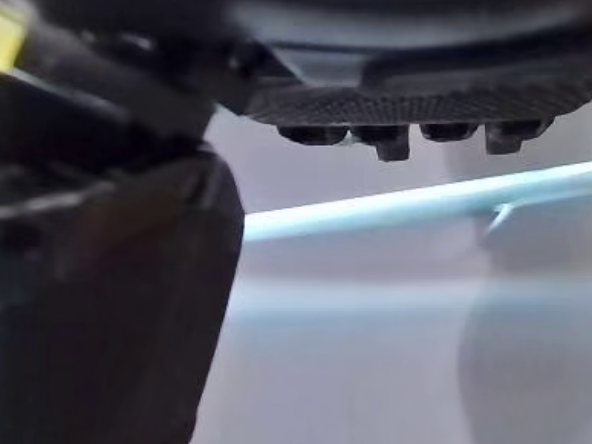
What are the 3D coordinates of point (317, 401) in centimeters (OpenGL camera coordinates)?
(3.5, -28.5, -73.1)

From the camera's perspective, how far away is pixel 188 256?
68mm

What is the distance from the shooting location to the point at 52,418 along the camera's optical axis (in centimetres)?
5.7

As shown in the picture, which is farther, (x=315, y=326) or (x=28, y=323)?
(x=315, y=326)

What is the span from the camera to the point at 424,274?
73.0 centimetres

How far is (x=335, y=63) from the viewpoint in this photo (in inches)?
2.43

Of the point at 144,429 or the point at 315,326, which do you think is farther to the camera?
the point at 315,326

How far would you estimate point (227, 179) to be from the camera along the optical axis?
0.247ft

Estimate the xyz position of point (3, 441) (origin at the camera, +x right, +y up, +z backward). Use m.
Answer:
(-0.030, -0.023, -0.053)

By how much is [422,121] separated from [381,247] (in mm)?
669

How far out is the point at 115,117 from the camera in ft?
0.221

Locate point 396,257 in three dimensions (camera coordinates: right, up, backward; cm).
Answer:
(16.5, -6.0, -74.0)

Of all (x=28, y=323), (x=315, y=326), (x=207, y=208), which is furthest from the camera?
(x=315, y=326)

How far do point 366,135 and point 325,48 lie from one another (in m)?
0.067

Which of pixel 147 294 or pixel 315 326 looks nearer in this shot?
pixel 147 294

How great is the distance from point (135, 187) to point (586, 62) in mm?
58

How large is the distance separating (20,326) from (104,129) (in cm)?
2.7

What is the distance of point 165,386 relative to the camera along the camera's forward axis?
0.232 ft

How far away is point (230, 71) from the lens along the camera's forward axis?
2.82 inches

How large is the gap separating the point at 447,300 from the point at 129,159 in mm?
719

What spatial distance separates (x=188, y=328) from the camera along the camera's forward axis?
7.2cm

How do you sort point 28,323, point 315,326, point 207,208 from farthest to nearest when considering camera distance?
point 315,326 → point 207,208 → point 28,323
